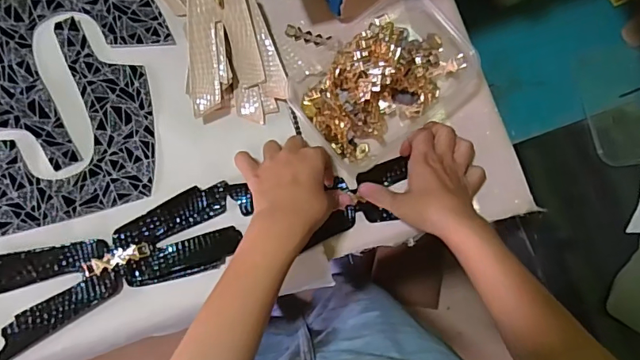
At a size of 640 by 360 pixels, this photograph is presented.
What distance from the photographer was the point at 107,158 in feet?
1.49

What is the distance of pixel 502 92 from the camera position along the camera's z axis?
64.4 centimetres

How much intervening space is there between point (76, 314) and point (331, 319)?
0.31 m

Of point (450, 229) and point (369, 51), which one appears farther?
point (369, 51)

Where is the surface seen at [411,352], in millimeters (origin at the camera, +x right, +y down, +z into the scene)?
(92, 175, 473)

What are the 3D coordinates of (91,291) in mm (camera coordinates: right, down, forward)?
(-210, 102, 426)

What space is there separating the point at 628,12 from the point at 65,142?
2.532 ft

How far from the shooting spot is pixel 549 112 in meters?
0.64

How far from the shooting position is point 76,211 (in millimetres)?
441

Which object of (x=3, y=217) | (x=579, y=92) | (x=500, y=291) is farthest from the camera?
(x=579, y=92)

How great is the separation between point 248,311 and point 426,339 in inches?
10.31

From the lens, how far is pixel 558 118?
0.64m

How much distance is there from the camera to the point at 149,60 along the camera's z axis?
465 mm

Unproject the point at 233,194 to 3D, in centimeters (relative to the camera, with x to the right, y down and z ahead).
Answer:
(-8.6, 1.5, 46.3)

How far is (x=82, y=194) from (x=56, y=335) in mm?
131

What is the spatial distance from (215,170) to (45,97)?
0.577ft

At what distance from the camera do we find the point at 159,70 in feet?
1.53

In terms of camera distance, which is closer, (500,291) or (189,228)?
(500,291)

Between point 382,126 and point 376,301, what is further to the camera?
point 376,301

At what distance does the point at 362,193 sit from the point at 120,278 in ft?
0.80

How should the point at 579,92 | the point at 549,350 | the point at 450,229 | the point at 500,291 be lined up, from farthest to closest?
the point at 579,92, the point at 450,229, the point at 500,291, the point at 549,350

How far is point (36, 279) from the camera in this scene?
1.396 ft

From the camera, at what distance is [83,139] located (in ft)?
1.48
